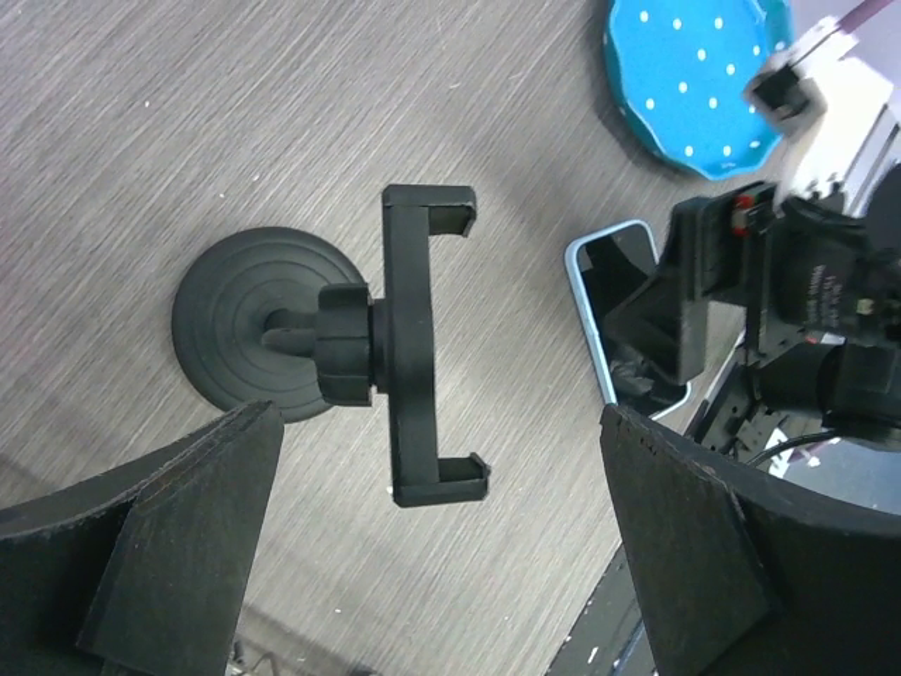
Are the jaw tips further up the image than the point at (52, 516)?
yes
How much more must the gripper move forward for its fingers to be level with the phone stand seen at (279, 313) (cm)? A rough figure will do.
13
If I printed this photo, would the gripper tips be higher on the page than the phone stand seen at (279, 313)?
no
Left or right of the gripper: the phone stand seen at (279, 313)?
left
